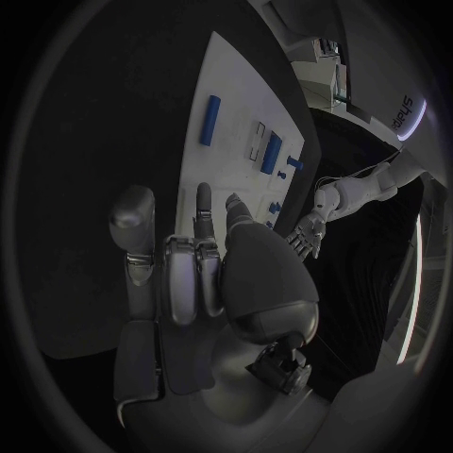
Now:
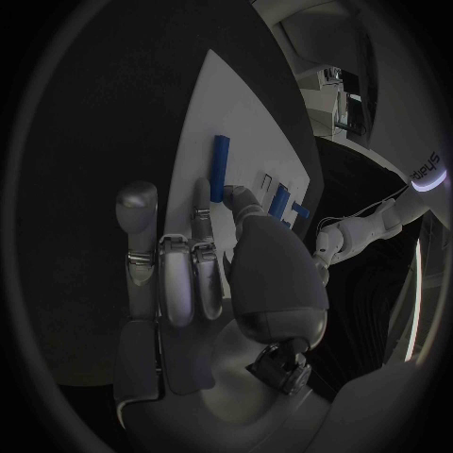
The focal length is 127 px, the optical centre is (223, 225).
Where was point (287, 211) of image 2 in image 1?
[282, 162]
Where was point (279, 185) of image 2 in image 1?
[272, 132]
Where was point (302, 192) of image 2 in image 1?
[297, 151]
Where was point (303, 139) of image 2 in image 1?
[294, 100]
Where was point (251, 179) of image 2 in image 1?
[248, 126]
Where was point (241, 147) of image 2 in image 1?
[238, 100]
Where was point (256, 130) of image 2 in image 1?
[250, 88]
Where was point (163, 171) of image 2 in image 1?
[183, 111]
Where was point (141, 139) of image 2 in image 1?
[168, 88]
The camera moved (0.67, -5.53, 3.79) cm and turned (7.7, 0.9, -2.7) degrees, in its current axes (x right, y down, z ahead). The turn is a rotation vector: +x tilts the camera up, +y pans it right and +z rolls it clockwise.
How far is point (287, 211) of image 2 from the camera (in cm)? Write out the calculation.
Same point in image 1: (282, 162)
Lens distortion: too large to triangulate
Depth ≈ 27.8 cm
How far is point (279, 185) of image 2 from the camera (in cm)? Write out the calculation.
Same point in image 1: (272, 132)
Lens distortion: too large to triangulate
Depth ≈ 18.2 cm
